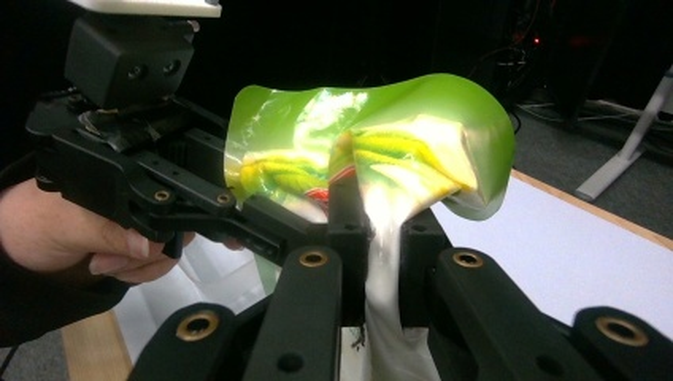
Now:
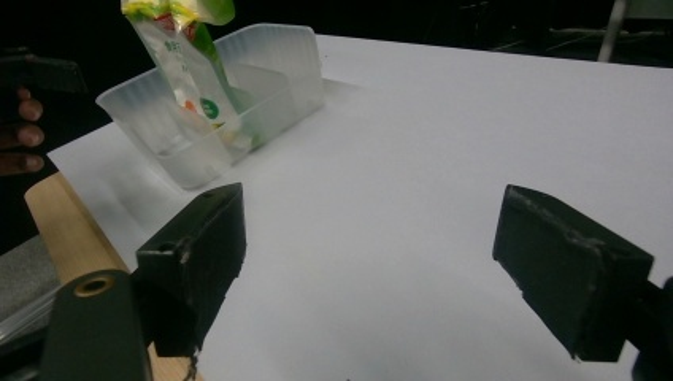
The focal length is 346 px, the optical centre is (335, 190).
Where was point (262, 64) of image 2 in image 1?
hidden
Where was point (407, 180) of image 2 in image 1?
hidden
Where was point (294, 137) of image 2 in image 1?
hidden
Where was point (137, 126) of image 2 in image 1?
hidden
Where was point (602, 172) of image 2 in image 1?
out of view
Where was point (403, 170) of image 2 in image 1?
hidden
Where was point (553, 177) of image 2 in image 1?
out of view
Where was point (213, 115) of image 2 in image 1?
hidden
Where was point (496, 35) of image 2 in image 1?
[527, 94]
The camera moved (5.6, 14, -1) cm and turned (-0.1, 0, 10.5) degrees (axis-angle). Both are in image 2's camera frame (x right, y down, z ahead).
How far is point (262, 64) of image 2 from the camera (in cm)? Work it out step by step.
Same point in image 1: hidden, so can't triangulate
Depth by eye ≈ 49.9 cm
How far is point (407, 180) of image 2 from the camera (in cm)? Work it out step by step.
Same point in image 1: hidden, so can't triangulate
Depth by eye ≈ 31.5 cm
